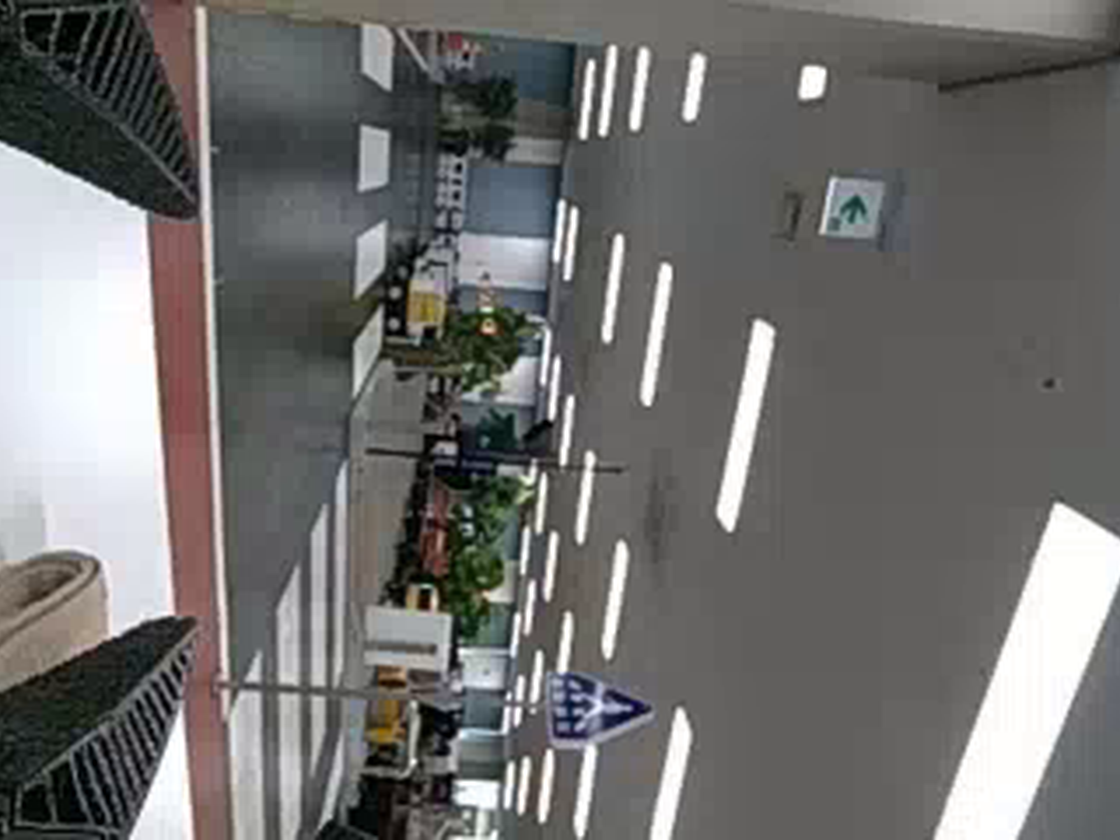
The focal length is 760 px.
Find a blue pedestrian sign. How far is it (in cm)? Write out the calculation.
Position in the image: (593, 712)
Edges: (547, 710), (649, 710)
Apparent span = 649 - 547 = 102 px
True span ≈ 49.5 cm
Depth = focal length · true span / apparent span = 760 · 49.5 / 102 = 368.8 cm
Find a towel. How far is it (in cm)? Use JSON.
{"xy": [26, 621], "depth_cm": 39.9}
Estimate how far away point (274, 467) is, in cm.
431.9
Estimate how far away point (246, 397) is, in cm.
372.0
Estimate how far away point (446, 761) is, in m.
10.519
